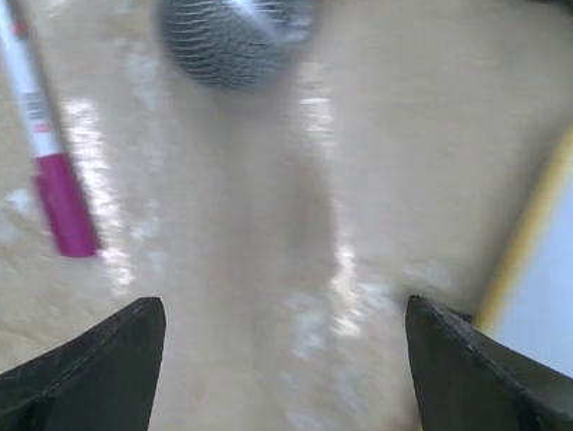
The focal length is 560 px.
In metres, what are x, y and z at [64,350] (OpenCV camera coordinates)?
(-0.041, 0.025, 0.103)

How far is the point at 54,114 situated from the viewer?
0.714 feet

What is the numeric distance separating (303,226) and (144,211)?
2.55 inches

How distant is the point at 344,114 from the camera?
0.225m

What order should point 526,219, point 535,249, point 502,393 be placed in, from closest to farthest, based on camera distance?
point 502,393, point 535,249, point 526,219

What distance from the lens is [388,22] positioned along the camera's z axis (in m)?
0.221

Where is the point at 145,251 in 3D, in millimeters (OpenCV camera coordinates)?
(-57, 15, 228)

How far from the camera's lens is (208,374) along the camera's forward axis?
238mm

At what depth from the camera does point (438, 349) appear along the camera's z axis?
0.379ft

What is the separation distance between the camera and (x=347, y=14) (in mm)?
220

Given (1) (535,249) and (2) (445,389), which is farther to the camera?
(1) (535,249)

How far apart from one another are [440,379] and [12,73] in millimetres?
190

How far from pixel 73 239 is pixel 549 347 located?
0.187 meters

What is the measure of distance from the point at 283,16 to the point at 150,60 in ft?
0.217

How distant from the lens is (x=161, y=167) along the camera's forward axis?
223 mm

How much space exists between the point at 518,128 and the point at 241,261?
0.127 metres

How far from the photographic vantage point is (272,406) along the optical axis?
242mm

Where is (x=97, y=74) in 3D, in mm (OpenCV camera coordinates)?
(-72, -54, 217)

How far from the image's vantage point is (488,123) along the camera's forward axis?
0.230 metres

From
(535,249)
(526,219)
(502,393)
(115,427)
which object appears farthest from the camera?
(526,219)

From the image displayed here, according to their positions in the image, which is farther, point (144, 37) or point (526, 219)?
point (526, 219)

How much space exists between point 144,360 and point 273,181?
0.111 meters
